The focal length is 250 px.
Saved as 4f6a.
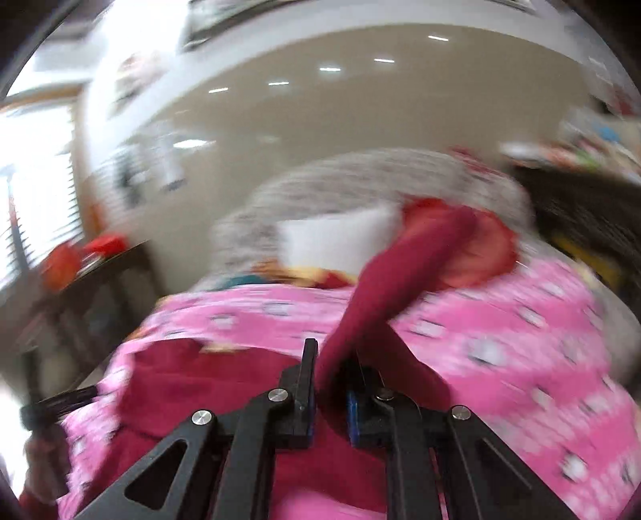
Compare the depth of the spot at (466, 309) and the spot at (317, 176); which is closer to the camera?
The spot at (466, 309)
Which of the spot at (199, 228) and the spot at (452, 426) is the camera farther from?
The spot at (199, 228)
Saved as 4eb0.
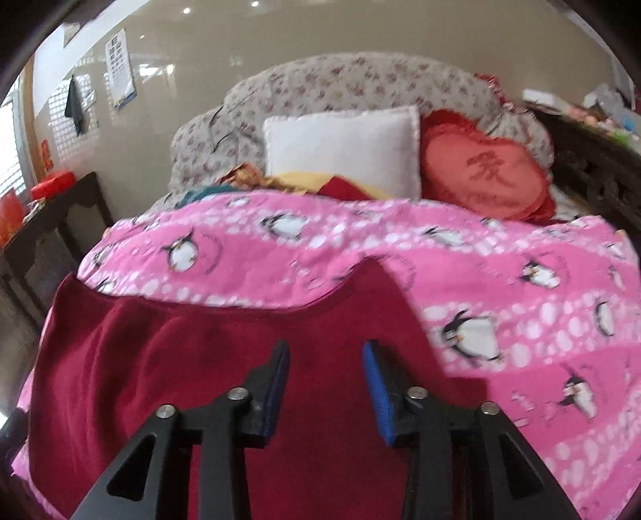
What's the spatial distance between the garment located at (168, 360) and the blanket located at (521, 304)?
28.4 cm
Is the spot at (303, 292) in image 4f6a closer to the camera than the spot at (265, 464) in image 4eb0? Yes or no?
No
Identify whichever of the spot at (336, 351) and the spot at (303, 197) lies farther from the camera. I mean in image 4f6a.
The spot at (303, 197)
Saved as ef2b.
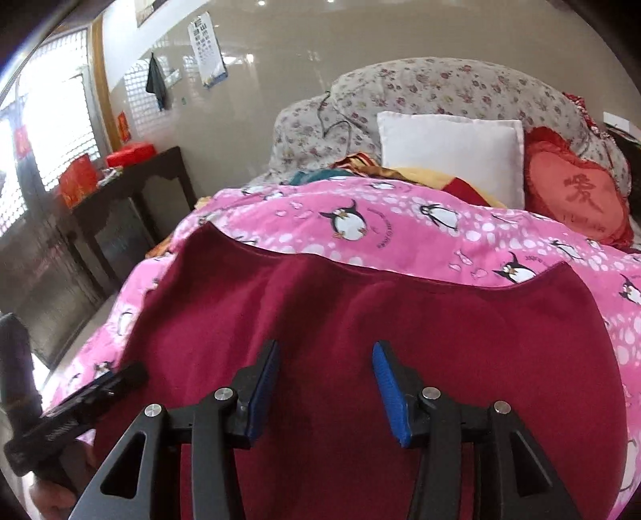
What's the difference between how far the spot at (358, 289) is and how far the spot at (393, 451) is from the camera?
6.6 cm
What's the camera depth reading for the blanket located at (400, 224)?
24.4 cm
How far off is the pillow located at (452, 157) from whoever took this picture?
45.6 cm
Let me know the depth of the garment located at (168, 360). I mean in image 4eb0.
13.4 cm
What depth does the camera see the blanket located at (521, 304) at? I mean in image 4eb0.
16.9 cm
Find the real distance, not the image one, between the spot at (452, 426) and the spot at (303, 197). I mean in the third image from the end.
92.5 cm
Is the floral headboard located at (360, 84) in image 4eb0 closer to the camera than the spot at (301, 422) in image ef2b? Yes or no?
No
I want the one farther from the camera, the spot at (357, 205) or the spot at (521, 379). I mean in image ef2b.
The spot at (357, 205)
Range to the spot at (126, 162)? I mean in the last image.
111.6 cm
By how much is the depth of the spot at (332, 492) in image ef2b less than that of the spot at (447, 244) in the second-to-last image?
15.7 cm
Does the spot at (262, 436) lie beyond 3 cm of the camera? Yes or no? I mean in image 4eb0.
Yes
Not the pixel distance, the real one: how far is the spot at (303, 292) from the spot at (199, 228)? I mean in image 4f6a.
116.7 cm
